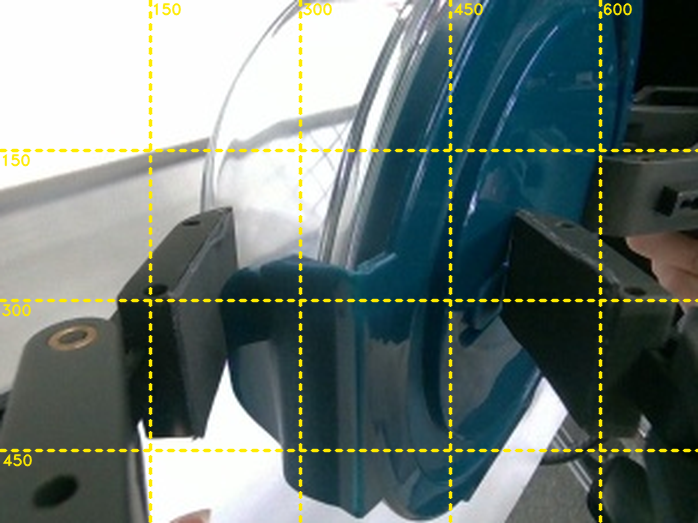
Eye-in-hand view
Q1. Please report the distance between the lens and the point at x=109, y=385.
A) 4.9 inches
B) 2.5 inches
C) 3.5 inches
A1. B

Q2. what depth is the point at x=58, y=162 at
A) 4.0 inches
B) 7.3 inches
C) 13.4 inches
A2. C

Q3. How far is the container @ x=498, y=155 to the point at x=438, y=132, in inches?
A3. 0.8 inches

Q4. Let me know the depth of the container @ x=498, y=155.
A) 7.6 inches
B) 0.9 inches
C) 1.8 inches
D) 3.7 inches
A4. D

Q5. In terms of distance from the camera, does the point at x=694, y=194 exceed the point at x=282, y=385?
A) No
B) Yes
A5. B

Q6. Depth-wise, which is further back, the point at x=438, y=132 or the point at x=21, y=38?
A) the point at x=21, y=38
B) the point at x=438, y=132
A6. A

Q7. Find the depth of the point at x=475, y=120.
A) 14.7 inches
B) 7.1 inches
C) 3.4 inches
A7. C

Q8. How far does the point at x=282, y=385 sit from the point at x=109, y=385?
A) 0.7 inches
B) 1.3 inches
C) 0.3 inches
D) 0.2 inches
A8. B

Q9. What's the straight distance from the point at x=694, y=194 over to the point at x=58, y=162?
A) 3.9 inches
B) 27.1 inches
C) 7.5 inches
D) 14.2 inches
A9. D

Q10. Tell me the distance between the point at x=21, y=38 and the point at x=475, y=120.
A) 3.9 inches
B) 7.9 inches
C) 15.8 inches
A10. C

